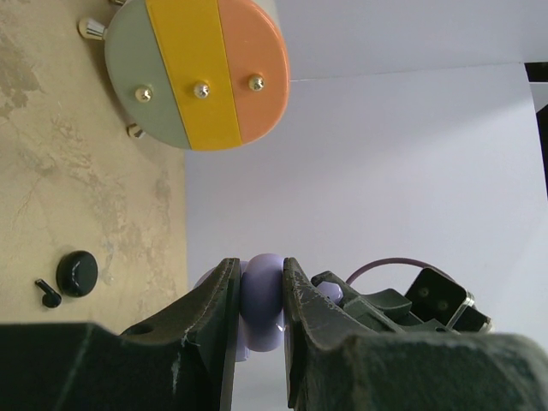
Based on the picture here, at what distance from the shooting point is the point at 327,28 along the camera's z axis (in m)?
0.686

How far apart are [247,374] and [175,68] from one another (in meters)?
0.651

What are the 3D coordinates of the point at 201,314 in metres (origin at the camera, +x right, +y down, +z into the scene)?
(-0.019, 0.026, 0.082)

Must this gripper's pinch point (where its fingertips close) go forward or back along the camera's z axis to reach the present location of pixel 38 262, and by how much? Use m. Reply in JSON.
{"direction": "forward", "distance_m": 0.160}

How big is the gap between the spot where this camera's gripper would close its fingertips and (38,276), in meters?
0.270

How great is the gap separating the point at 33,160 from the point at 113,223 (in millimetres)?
155

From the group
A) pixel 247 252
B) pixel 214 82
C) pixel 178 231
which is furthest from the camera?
pixel 247 252

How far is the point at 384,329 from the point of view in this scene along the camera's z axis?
17.6 centimetres

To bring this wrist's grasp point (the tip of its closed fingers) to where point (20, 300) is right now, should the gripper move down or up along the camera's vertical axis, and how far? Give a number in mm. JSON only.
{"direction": "down", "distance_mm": 55}

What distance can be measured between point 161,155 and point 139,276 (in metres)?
0.253

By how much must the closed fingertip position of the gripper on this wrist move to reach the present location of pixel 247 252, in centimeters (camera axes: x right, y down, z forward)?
(-6.7, 8.0, 65.1)

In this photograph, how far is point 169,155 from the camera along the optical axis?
708mm

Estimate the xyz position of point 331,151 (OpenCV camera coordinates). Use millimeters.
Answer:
(135, -145, 844)

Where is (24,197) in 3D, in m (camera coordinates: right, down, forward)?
(-0.230, -0.010, 0.298)

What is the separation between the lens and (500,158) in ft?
2.785

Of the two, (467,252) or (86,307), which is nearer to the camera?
(86,307)

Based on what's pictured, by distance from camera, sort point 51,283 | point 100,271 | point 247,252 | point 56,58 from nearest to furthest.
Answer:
point 51,283 < point 56,58 < point 100,271 < point 247,252

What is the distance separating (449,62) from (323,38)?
379 mm

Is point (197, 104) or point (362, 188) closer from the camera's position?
point (197, 104)

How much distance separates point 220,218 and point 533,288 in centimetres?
77.7

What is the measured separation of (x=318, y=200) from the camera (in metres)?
0.821

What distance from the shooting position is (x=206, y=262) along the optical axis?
0.795 metres

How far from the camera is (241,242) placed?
803 mm

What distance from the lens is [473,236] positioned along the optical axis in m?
0.813

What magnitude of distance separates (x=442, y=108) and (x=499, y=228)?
339 mm

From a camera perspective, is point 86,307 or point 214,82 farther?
point 214,82

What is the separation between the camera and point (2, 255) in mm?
271
